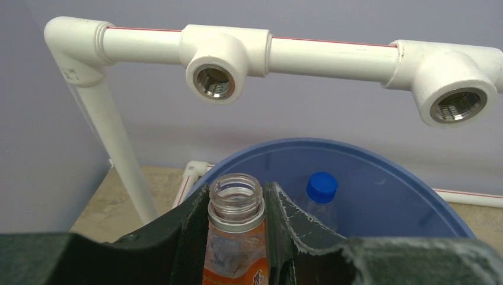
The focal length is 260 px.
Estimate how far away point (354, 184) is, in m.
0.29
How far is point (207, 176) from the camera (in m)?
0.24
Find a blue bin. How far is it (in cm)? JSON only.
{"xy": [386, 179], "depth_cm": 26.5}
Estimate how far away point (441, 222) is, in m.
0.23
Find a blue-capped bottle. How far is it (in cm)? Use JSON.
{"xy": [322, 187], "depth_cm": 27.1}
